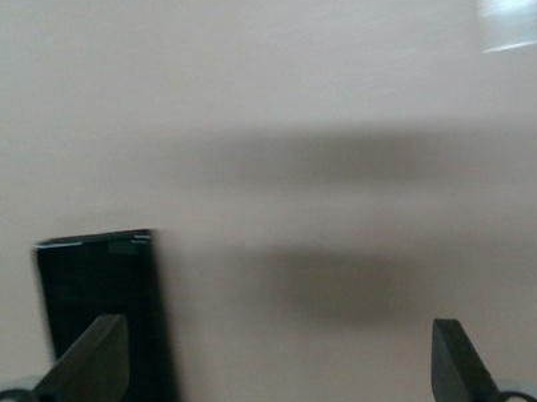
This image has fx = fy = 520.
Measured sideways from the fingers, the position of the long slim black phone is 11.2 centimeters to the left.
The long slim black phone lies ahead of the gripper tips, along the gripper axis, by 12.9 centimeters.
